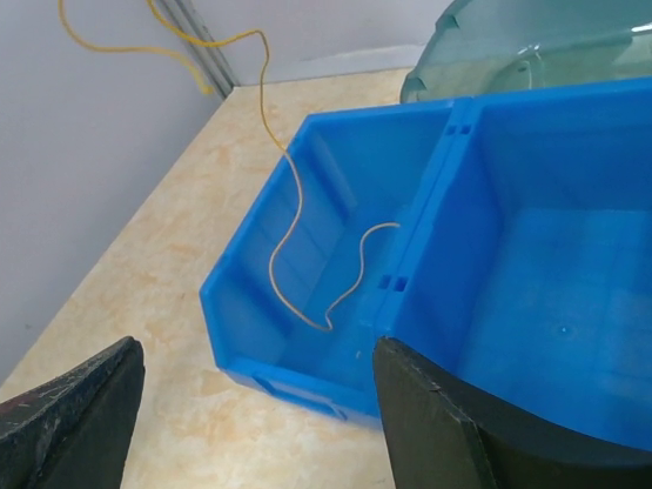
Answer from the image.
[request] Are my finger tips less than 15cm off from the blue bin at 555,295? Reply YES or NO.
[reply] NO
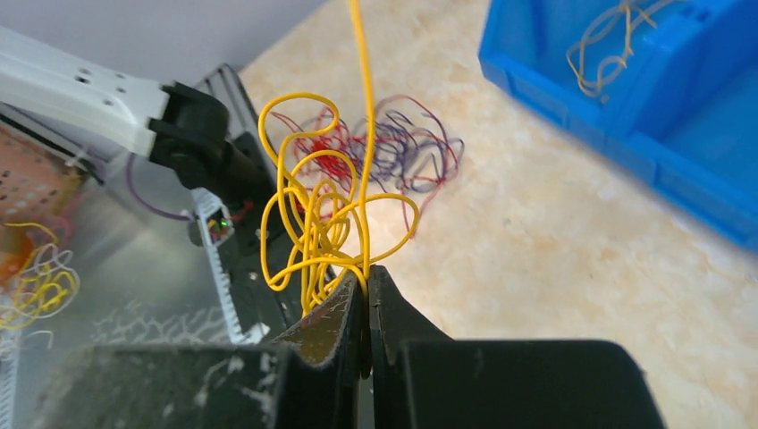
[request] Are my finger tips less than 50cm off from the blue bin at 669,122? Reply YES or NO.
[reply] YES
